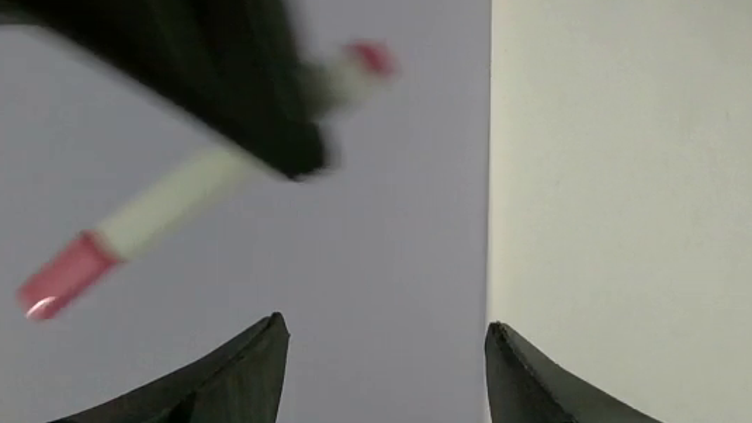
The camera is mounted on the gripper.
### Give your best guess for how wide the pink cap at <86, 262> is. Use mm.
I'd say 13 millimeters.

